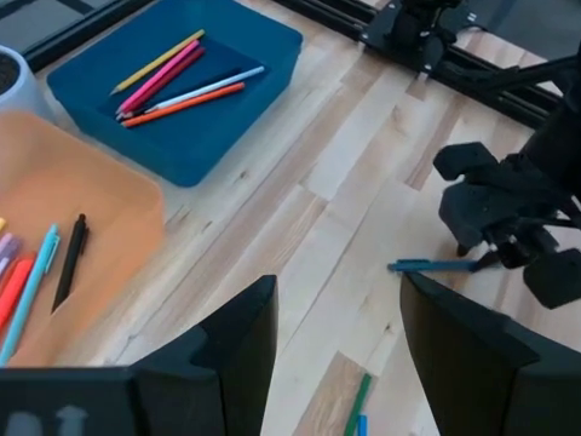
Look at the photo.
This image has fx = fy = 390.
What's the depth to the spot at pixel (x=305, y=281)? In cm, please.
40.7

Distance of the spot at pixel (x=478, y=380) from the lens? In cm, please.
6.6

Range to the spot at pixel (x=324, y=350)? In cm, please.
37.3

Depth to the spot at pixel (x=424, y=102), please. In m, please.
0.575

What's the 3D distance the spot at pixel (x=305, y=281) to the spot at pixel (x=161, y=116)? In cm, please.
27.5

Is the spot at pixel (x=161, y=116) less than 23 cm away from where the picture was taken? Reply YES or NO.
NO

